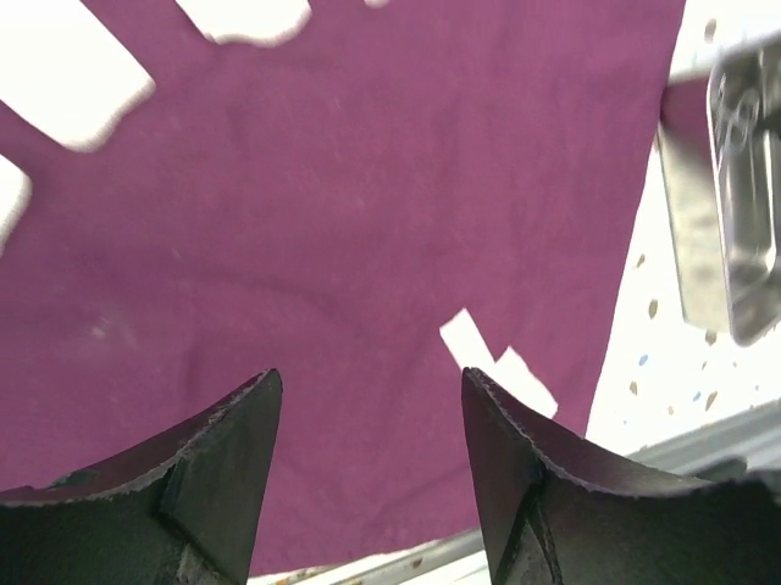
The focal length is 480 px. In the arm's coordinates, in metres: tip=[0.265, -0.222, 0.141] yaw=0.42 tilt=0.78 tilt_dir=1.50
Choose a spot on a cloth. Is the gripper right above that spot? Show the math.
Cloth: at (310, 198)
Going straight down, the gripper lands at: (284, 305)
Offset right in the picture ~ 0.015 m
Offset up in the picture ~ 0.057 m
Picture right, in the arm's axes = (cos(yaw), sin(yaw)) = (cos(0.42), sin(0.42)) = (0.913, 0.408)
Picture up, in the arm's axes = (-sin(yaw), cos(yaw)) = (-0.408, 0.913)
Move = offset right * picture right + offset up * picture up = 0.015 * (0.913, 0.408) + 0.057 * (-0.408, 0.913) = (-0.010, 0.058) m
Target = tip + move = (0.265, -0.222) + (-0.010, 0.058) = (0.255, -0.164) m
Length of the move = sqrt((-0.010)**2 + 0.058**2) = 0.059 m
Lined up (within 0.02 m)? 0.059 >= 0.02, so no
